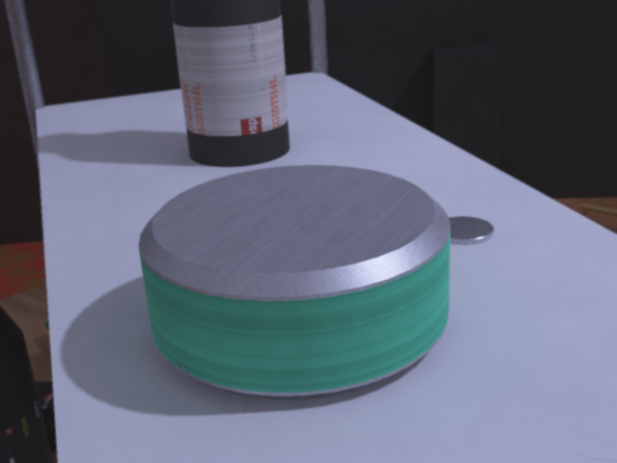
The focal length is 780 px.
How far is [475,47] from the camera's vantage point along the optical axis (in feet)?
2.093

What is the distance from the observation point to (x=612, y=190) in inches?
26.96

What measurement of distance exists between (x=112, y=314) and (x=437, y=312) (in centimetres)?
10.0

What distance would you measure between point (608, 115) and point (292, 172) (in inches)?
19.46

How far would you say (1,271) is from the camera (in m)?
2.884

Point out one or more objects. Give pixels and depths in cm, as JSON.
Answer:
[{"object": "can", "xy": [297, 280], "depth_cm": 17.9}]

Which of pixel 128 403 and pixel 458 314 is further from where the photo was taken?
pixel 458 314

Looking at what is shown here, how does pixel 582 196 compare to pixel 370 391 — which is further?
pixel 582 196

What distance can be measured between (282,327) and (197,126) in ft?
0.652

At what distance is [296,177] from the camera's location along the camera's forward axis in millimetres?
240

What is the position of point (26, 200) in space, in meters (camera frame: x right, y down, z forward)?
(-1.099, -0.122, 3.049)

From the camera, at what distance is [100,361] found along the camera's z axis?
0.215 m

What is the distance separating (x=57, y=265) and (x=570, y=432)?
0.179 m

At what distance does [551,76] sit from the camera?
0.650 m

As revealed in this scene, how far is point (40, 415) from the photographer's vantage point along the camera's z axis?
0.447 m

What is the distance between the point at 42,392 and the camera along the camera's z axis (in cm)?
63.4

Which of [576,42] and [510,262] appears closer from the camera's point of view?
[510,262]

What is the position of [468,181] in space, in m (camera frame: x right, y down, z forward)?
(0.067, -0.021, 0.328)
